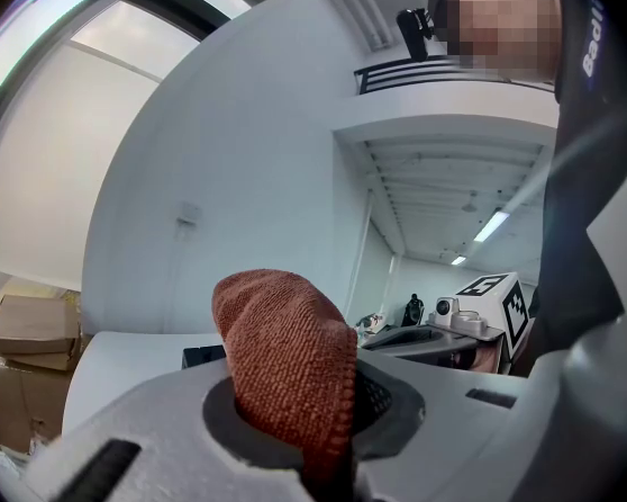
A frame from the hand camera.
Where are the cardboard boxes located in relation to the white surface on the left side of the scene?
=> To the left of it
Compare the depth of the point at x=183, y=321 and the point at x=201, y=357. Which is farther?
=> the point at x=183, y=321
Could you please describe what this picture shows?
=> A wide-angle view from a gripper shows a reddish-brown textured cloth held in front of the camera, in a white-walled room with cardboard boxes on the left and a person partly visible on the right.
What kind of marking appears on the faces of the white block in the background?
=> The faces bear black and white square marker patterns.
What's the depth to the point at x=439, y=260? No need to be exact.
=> roughly 4.0 meters
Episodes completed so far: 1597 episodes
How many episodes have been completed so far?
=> 1597 episodes
